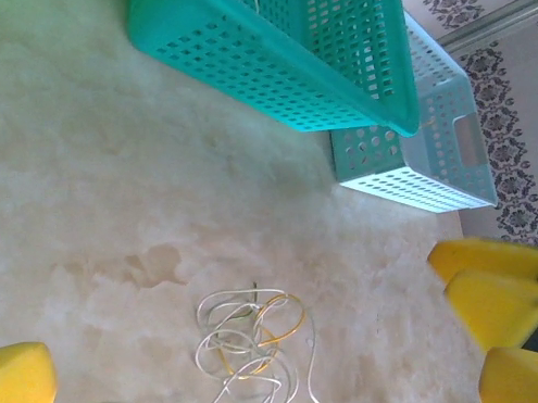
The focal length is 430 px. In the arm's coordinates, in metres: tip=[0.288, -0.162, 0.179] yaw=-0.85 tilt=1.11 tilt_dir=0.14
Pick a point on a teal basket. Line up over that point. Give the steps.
Teal basket: at (260, 60)
Where the gripper would land: (2, 375)
Error right in the image ≈ 0.087 m
Error up in the image ≈ 0.194 m
Image right, in the arm's axes = (cos(yaw), sin(yaw)) = (cos(-0.85), sin(-0.85)) = (0.660, -0.751)
Image up, in the arm's axes = (-sin(yaw), cos(yaw)) = (0.751, 0.660)
Move = error right × image right + error up × image up = 0.087 × (0.660, -0.751) + 0.194 × (0.751, 0.660) = (0.203, 0.063) m
Target = tip + move = (0.288, -0.162) + (0.203, 0.063) = (0.491, -0.099) m
Distance to move = √(0.203² + 0.063²) = 0.213 m
Already lined up (within 0.02 m)? 0.213 ≥ 0.02, so no
